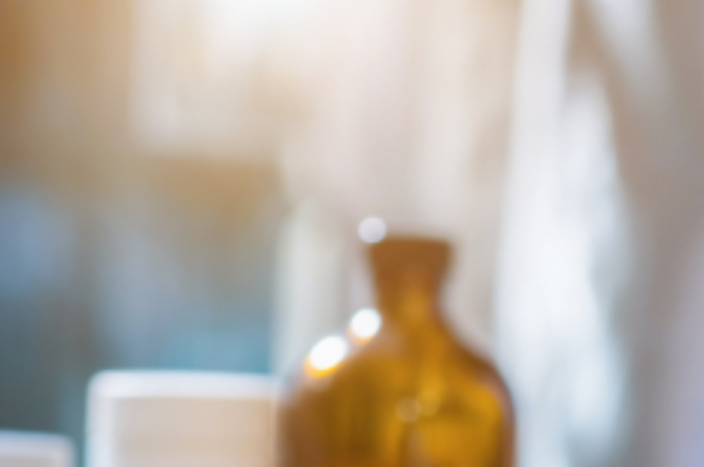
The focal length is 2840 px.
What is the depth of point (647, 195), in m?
1.531
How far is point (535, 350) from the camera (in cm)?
161.8
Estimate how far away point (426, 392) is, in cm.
117.1
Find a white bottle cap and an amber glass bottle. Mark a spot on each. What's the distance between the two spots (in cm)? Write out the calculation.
White bottle cap: at (180, 432), depth ≈ 121.0 cm
Amber glass bottle: at (405, 447), depth ≈ 116.8 cm
Offset across the image ≈ 10.0 cm
Depth offset = 121.0 − 116.8 = 4.2 cm
Straight-line distance = √(offset across the image² + depth offset²) = √(10.0² + 4.2²) = 10.8 cm
